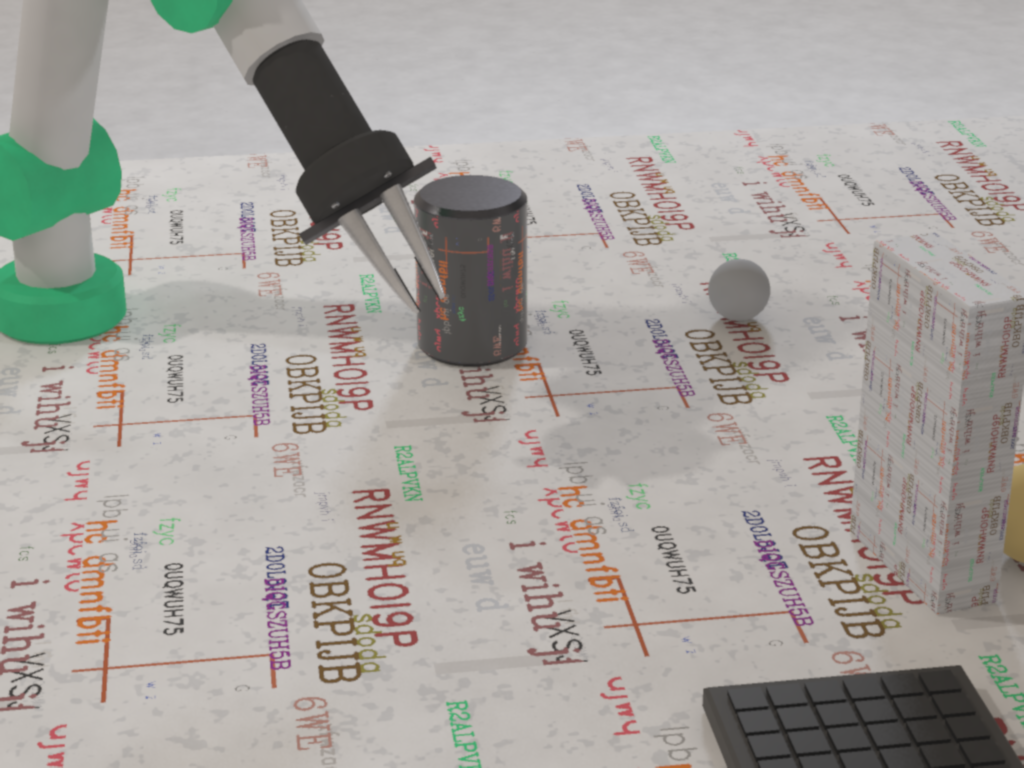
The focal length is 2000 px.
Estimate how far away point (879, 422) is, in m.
1.073
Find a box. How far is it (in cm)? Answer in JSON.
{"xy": [938, 419], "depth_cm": 101.4}
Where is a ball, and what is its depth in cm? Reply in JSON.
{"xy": [739, 289], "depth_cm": 135.9}
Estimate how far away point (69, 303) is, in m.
1.339
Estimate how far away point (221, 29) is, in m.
1.156
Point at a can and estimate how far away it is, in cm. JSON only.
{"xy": [473, 270], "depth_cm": 128.5}
